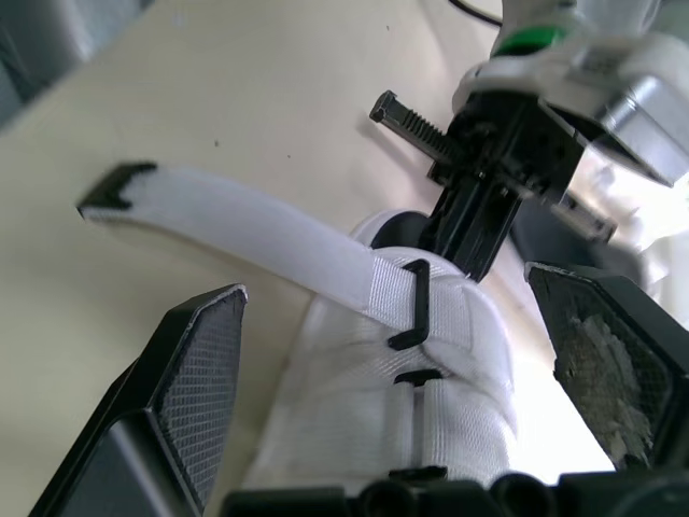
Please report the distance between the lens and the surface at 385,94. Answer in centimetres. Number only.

17.6

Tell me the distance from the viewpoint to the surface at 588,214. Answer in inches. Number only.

7.1

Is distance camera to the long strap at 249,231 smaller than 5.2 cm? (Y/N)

N

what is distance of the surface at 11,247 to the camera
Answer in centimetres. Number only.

11.5

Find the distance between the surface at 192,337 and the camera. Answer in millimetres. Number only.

73

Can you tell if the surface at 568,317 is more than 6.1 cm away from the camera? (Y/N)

Y

